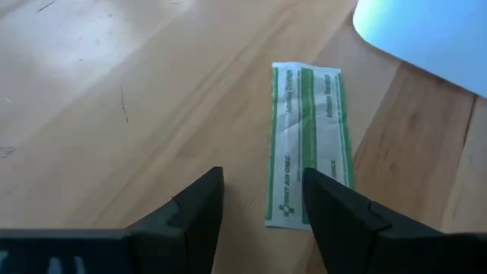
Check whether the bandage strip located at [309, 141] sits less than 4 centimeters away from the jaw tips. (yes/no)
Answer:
Yes.
